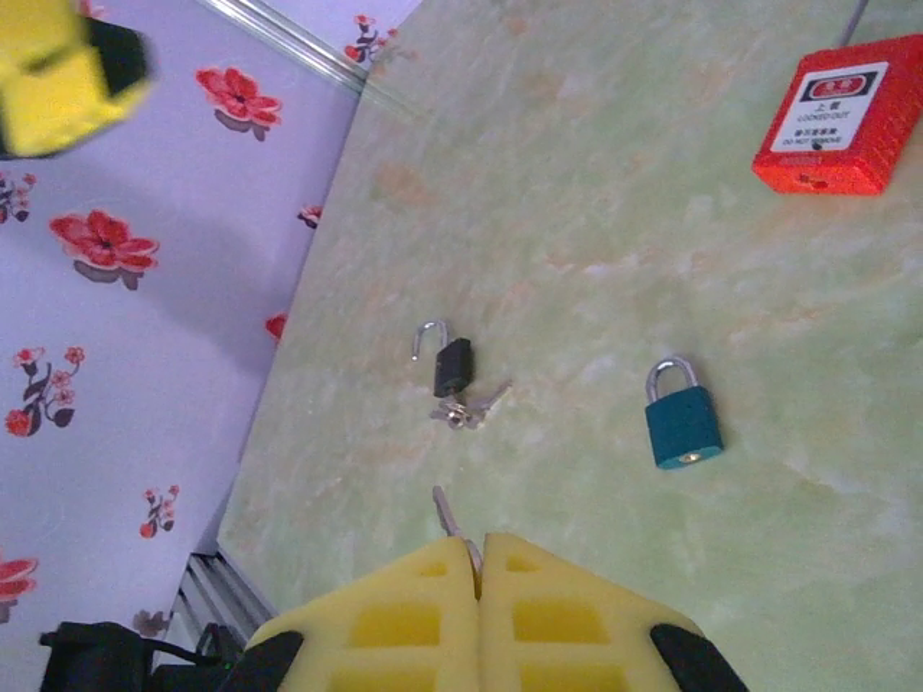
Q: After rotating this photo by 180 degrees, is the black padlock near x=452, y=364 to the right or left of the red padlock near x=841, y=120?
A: right
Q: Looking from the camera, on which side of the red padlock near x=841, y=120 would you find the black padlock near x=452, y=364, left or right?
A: left
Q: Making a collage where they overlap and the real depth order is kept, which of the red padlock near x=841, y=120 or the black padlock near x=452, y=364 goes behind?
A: the black padlock
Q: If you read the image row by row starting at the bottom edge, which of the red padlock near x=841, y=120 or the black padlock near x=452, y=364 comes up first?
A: the black padlock
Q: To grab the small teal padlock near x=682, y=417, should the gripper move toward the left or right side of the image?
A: right
